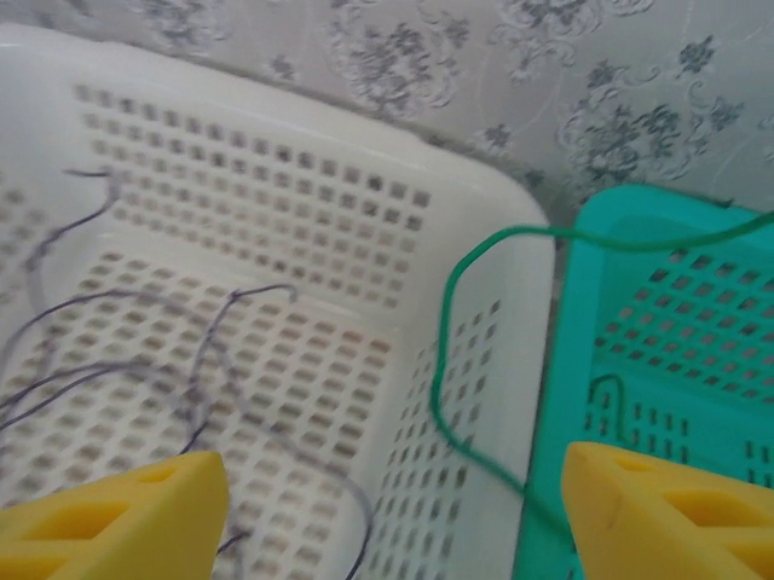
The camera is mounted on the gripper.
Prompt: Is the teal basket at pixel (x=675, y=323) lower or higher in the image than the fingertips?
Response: Higher

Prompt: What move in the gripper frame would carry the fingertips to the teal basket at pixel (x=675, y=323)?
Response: Right by 142 mm, then down by 42 mm, then forward by 134 mm

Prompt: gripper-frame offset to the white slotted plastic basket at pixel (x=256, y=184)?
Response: Left by 62 mm, then up by 23 mm, then forward by 150 mm

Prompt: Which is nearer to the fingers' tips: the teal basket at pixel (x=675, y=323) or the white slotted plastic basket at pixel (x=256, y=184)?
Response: The white slotted plastic basket

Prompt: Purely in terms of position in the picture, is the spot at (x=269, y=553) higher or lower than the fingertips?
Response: Lower

